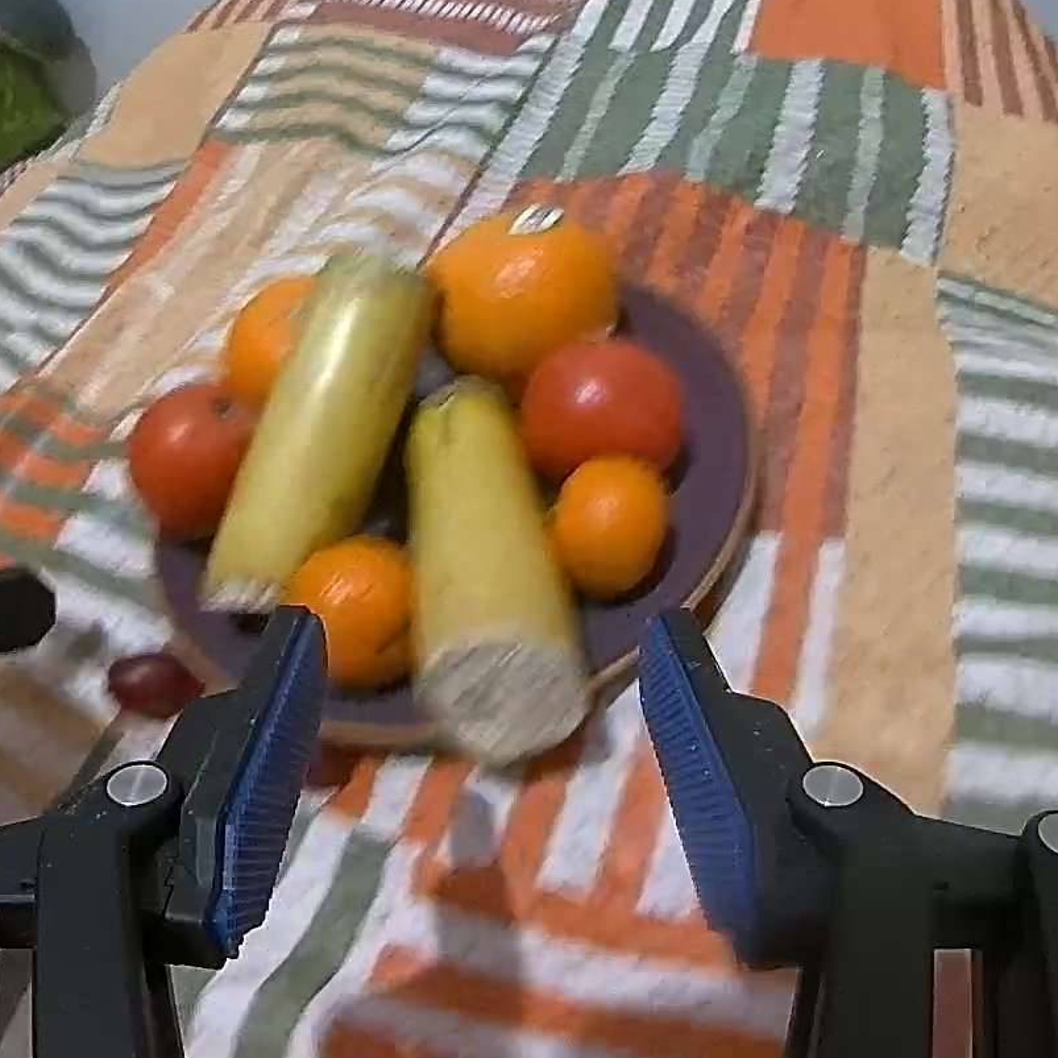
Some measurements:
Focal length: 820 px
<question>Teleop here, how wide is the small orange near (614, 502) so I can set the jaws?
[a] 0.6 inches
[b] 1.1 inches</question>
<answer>b</answer>
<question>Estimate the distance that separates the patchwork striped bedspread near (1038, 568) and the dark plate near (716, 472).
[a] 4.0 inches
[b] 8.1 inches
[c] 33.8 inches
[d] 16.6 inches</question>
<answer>a</answer>
